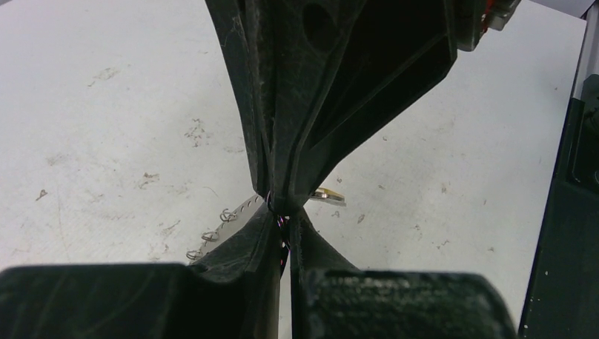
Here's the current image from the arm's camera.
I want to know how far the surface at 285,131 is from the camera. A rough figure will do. ~9cm
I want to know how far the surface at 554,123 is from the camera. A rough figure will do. ~39cm
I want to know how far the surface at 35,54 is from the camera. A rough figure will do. ~38cm
